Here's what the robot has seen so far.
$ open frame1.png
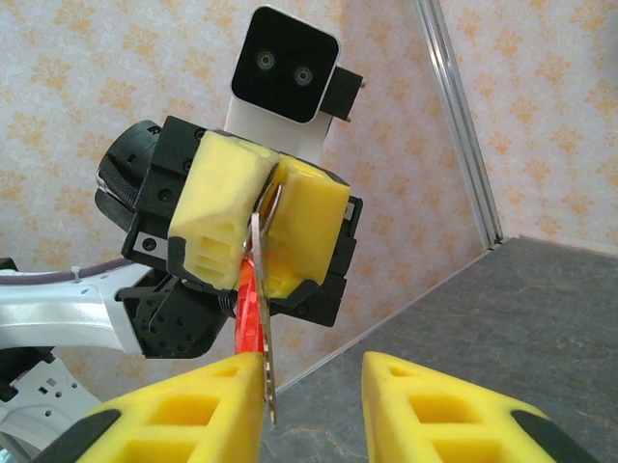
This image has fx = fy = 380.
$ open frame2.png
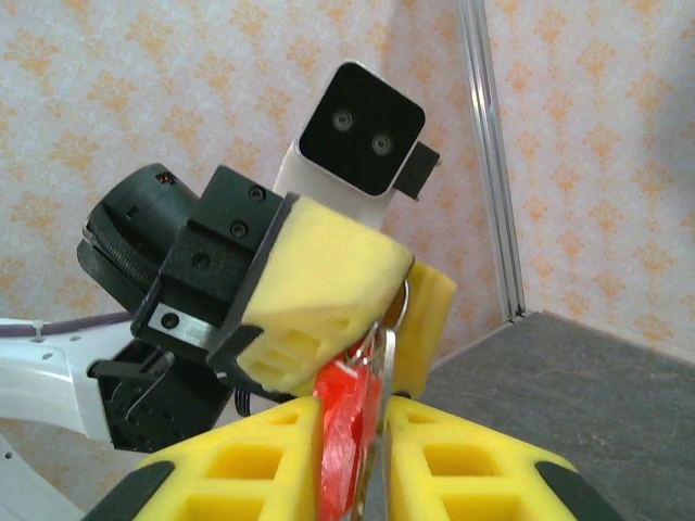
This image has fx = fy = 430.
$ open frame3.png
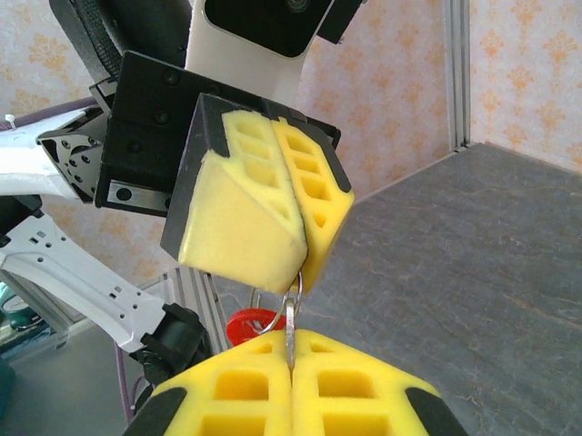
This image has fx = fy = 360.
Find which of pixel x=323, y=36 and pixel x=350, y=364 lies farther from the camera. Pixel x=323, y=36.
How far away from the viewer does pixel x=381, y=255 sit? 64.7 centimetres.
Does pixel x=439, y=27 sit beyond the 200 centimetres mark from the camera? No.
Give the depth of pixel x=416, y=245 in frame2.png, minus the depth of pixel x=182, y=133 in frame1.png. 66.1 centimetres.
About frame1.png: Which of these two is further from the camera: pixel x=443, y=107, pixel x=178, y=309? Pixel x=443, y=107.
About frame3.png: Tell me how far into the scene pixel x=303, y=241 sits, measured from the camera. 8.8 centimetres.
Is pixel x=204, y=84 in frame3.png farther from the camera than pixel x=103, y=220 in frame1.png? No.
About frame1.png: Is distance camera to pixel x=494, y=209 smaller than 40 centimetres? No.
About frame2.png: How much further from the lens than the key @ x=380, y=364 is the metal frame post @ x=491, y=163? 76.0 centimetres.
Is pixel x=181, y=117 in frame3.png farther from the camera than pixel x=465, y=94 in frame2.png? No.
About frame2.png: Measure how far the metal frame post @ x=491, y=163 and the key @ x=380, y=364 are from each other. 83.4 centimetres.
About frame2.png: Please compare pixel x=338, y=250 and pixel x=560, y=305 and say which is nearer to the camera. Pixel x=338, y=250.
